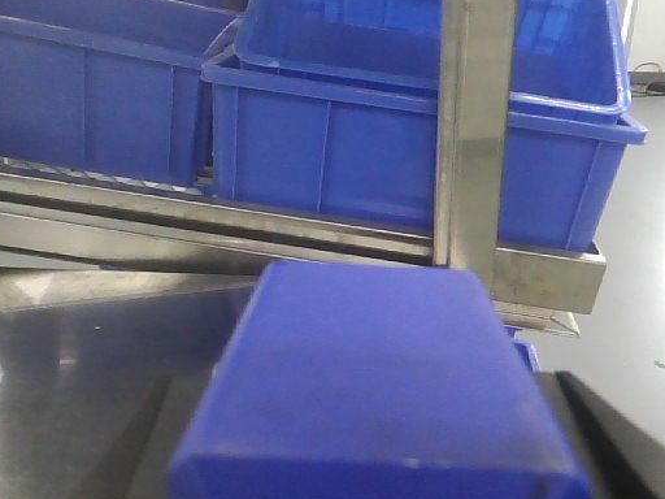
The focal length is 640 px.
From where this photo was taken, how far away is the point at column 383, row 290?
10.7 cm
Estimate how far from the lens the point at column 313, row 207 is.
73.8 cm
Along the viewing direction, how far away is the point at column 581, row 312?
70.7 cm
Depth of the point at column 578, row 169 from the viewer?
68.0 cm
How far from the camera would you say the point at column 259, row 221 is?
72.3 cm
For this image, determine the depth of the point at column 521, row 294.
71.5 cm
